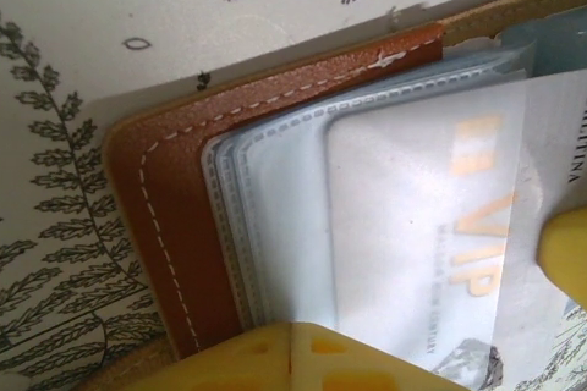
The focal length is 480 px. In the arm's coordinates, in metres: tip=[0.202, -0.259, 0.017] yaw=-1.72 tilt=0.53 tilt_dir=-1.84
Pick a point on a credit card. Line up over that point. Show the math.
Credit card: at (434, 231)
Where the gripper would land: (272, 322)
Offset right in the picture ≈ 0.030 m
Offset up in the picture ≈ 0.020 m
Picture right, in the arm's axes = (cos(yaw), sin(yaw)) = (cos(-1.72), sin(-1.72)) = (-0.149, -0.989)
Picture up, in the arm's axes = (-sin(yaw), cos(yaw)) = (0.989, -0.149)
Move = offset right × picture right + offset up × picture up = 0.030 × (-0.149, -0.989) + 0.020 × (0.989, -0.149) = (0.015, -0.033) m
Goal = tip + move = (0.202, -0.259) + (0.015, -0.033) = (0.217, -0.292) m
Length of the move = √(0.015² + (-0.033)²) = 0.036 m
Already lined up (within 0.02 m)? 0.036 ≥ 0.02, so no
